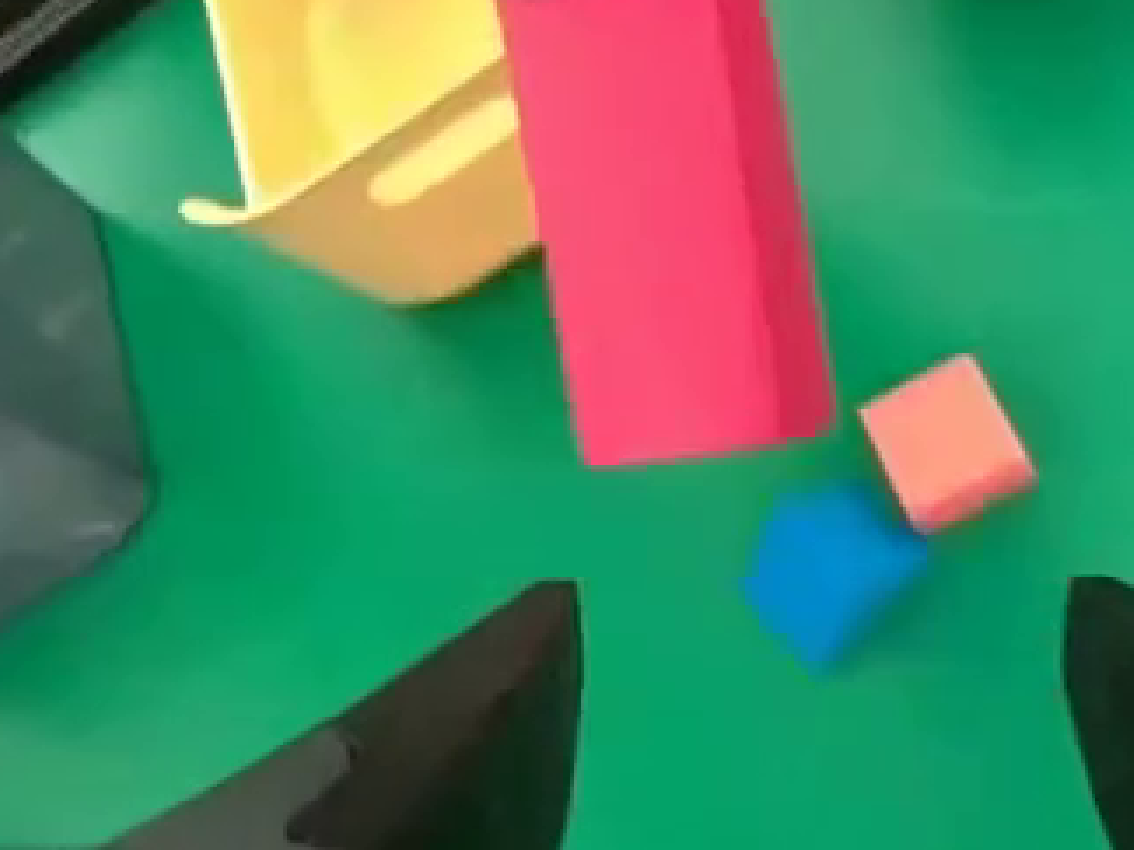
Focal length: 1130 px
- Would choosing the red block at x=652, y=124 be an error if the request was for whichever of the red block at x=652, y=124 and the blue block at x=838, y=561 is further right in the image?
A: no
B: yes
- B
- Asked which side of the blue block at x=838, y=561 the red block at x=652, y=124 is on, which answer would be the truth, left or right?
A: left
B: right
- A
